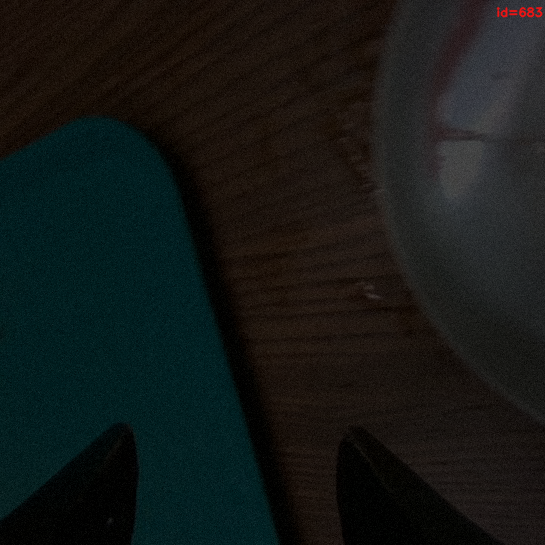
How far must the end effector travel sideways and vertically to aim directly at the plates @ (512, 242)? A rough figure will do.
86 millimetres to the right, then 16 millimetres up.
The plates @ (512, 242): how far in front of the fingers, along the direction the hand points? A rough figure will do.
70 millimetres.
